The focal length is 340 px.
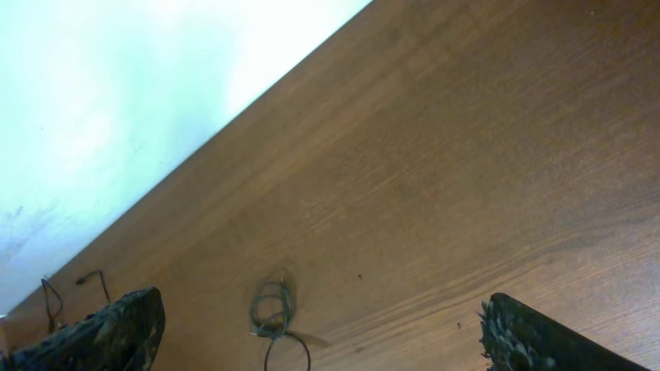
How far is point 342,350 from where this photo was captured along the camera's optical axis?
1.517 ft

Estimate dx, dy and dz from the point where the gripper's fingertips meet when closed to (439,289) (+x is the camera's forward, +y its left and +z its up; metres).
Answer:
(0.323, -0.141, -0.096)

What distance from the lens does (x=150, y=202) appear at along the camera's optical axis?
2.170 feet

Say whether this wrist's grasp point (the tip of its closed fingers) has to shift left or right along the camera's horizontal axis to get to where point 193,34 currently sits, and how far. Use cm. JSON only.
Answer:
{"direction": "left", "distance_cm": 16.4}

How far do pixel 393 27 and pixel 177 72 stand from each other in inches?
12.10

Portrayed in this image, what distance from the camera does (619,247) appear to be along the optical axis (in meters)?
0.35

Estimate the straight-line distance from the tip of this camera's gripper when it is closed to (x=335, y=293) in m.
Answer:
0.40

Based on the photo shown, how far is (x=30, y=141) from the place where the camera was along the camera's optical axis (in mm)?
432

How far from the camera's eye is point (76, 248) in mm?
731

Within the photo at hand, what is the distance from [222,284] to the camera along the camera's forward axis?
56.4 cm

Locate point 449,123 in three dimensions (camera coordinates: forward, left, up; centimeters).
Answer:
(43.3, -15.8, 8.0)

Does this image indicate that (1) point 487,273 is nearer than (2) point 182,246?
Yes

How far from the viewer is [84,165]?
1.694 feet

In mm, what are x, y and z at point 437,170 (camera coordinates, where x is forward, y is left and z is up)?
(433, -143, 18)

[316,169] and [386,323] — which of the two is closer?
[386,323]

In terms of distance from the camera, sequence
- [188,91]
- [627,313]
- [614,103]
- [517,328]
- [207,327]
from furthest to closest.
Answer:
[207,327], [188,91], [614,103], [627,313], [517,328]

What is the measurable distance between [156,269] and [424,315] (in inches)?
19.56

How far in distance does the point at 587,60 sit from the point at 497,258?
9.74 inches

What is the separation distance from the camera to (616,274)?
346 millimetres

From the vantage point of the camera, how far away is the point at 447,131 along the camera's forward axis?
0.43 metres

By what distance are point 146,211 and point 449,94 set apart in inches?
23.28

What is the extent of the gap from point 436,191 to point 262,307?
1.049ft

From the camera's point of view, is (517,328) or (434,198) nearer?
(517,328)

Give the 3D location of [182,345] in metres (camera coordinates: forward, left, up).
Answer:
(0.589, 0.257, -0.285)

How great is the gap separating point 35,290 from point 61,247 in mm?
221

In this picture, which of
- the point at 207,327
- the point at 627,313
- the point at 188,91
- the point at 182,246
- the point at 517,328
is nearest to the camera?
the point at 517,328

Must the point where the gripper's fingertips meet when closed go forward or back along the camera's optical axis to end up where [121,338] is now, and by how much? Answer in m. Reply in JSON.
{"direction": "back", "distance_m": 0.019}
